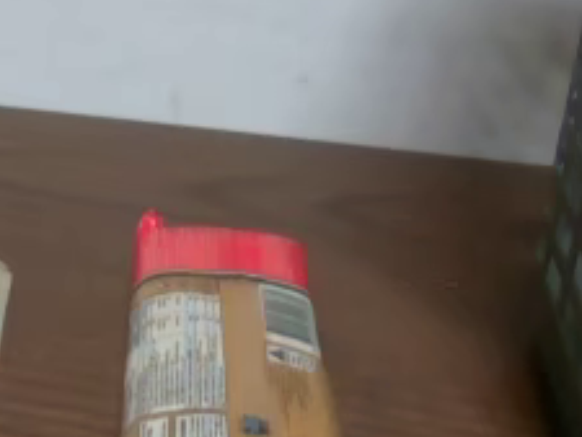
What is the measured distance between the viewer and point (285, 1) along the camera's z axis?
0.58 metres

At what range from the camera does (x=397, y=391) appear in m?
0.39

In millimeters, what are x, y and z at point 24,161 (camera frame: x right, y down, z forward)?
(-176, -38, 538)

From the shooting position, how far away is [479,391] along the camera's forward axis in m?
0.40

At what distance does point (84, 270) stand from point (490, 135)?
1.070 feet

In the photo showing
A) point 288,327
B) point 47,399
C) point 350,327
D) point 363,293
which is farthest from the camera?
point 363,293

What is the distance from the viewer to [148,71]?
0.60 m

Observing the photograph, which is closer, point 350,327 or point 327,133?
point 350,327

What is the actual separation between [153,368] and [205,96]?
1.045 feet

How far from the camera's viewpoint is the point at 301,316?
1.271 ft

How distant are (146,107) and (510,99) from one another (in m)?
0.26

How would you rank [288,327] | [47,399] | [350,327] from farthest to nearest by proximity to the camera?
[350,327] > [288,327] > [47,399]

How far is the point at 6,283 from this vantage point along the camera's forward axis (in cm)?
41.5

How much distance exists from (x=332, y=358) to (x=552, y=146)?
303 mm

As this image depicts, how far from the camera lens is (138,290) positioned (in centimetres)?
38.9

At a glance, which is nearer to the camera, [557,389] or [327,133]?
[557,389]

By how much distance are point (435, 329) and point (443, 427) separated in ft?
0.24

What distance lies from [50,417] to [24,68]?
341mm

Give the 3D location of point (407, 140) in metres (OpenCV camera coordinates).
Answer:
(0.081, -0.055, 0.633)

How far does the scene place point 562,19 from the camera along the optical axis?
0.59 m

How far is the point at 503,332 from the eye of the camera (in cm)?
44.9

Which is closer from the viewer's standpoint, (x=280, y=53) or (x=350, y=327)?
(x=350, y=327)

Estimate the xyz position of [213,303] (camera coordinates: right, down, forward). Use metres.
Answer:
(-0.035, 0.038, 0.373)
